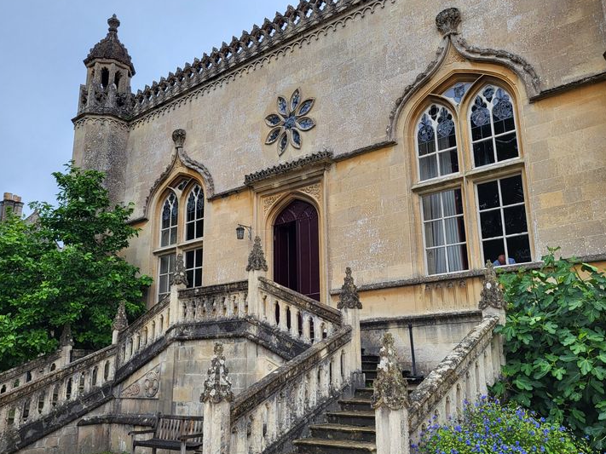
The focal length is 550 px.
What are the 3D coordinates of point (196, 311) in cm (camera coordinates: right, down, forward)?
(-201, 159, 1047)

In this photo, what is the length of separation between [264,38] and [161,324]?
782 centimetres

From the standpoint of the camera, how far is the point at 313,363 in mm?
7321

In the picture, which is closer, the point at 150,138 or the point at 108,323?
the point at 108,323

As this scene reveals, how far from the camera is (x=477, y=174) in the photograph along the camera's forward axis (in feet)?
32.9

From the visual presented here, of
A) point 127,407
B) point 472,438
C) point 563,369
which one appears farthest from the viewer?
point 127,407

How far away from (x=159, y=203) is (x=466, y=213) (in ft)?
30.7

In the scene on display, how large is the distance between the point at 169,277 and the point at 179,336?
5.14 m

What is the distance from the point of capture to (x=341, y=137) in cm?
1196

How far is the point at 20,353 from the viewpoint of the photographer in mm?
12697

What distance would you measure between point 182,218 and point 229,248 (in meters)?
2.43

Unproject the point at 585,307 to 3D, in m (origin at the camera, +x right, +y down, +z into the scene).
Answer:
(3.33, 0.94, 6.40)

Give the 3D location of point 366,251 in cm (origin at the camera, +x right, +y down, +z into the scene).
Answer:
(128, 49, 1098)

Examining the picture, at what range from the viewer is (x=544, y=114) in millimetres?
9337

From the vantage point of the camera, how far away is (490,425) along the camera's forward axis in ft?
16.8

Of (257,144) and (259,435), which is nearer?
(259,435)

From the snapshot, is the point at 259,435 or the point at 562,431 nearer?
the point at 562,431

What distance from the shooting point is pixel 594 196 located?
28.1 feet

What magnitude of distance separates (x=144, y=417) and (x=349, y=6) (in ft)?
31.9

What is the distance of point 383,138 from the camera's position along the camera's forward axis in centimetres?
1123

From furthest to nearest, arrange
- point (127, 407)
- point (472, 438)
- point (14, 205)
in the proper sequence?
point (14, 205) → point (127, 407) → point (472, 438)

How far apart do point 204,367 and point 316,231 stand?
13.2 feet

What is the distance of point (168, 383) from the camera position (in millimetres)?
10296
